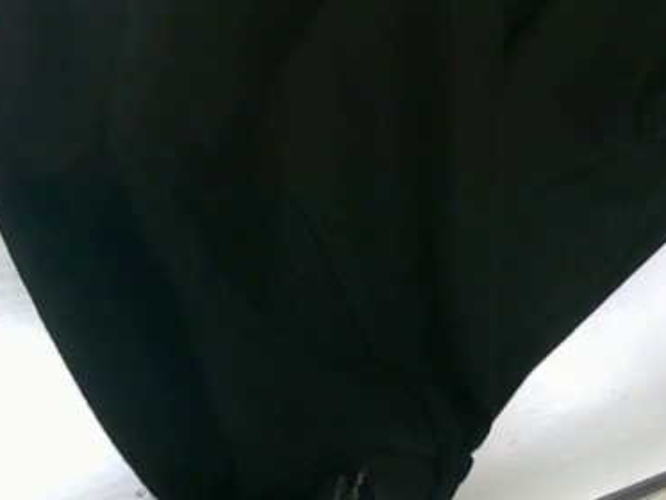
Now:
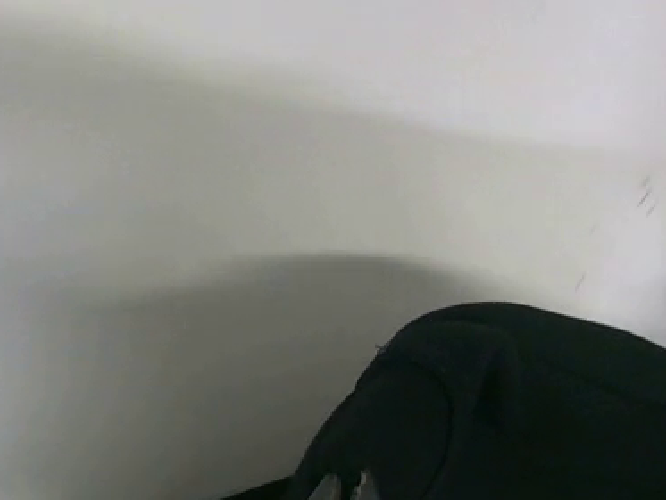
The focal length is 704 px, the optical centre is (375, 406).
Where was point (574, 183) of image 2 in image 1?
out of view
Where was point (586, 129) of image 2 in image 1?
out of view
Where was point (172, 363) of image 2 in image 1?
out of view
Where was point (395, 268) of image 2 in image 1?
out of view
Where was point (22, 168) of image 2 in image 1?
out of view
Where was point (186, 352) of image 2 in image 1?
out of view
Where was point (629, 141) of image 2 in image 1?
out of view
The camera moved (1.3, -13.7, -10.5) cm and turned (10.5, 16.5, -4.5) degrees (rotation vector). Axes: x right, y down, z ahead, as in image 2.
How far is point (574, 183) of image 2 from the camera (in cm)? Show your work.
Match in image 1: out of view, so can't triangulate
Depth ≈ 42.8 cm
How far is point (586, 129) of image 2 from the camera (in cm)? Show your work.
Match in image 1: out of view, so can't triangulate
Depth ≈ 42.1 cm
